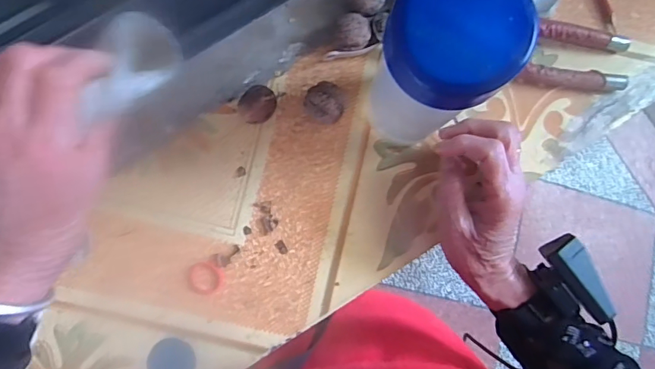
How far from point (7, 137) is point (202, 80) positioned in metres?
0.201

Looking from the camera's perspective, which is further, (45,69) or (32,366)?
(32,366)

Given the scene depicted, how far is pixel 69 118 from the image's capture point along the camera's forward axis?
0.261 meters

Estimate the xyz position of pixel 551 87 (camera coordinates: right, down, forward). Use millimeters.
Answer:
(208, -90, 442)

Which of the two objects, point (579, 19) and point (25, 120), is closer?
point (25, 120)

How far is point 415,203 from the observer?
424 millimetres

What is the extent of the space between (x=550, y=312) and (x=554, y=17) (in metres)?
0.267

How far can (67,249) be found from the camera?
292 mm

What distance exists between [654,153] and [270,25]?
5.543 ft

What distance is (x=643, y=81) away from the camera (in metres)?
0.446

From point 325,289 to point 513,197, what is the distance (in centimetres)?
17.7

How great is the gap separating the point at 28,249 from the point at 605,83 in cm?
46.9

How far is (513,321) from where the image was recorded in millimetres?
403

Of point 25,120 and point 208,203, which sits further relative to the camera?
point 208,203

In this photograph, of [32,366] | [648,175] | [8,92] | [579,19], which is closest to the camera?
[8,92]

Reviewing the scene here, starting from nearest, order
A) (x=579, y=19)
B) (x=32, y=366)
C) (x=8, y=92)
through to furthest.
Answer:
1. (x=8, y=92)
2. (x=32, y=366)
3. (x=579, y=19)

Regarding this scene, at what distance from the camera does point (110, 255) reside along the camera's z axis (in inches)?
16.23

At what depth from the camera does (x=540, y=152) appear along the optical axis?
0.438 meters

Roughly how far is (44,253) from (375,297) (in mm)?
417

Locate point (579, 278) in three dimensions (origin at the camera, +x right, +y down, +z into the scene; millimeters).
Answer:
(203, 75, 382)

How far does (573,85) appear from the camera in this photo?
1.428ft

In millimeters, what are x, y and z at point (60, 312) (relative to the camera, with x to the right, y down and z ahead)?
(-226, 108, 408)

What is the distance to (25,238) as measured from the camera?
26.9 cm
